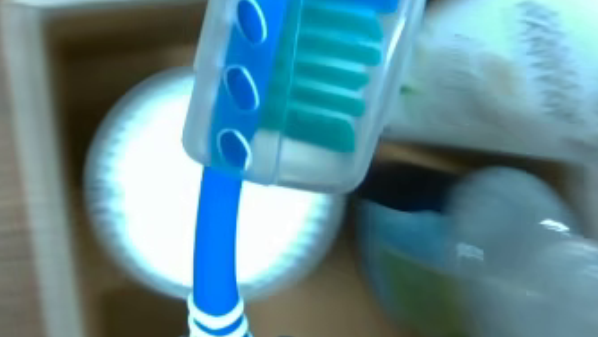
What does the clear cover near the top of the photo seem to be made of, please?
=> Transparent plastic
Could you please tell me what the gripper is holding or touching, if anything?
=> No gripper fingers are visible in the photo, so I can't tell whether it is holding or touching anything.
At what distance from the camera does the spot at (144,196) appear?
=> around 18.8 centimetres
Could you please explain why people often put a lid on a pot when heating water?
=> A lid keeps heat and steam in, so the water boils faster and less energy is used.
Now find how far the point at (575,284) is from the spot at (144,196).
=> around 13.5 centimetres
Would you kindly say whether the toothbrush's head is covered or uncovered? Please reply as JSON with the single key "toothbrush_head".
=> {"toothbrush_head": "covered"}
Does the gap between the lens and the point at (593,262) exceed 10 centimetres? Reply YES or NO.
=> YES
